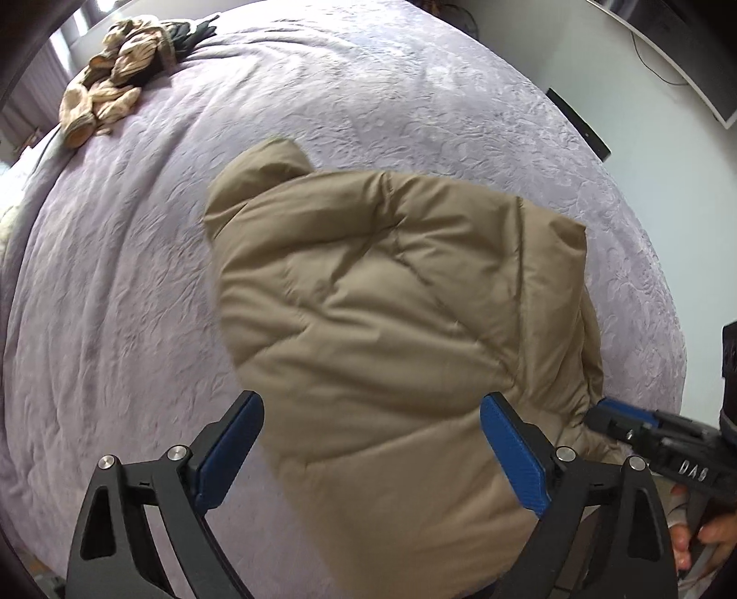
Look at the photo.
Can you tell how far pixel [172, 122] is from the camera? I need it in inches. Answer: 12.4 inches
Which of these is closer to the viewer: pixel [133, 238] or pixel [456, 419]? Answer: pixel [456, 419]
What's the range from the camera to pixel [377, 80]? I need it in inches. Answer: 14.1 inches
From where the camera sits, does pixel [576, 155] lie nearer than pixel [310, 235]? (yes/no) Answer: no
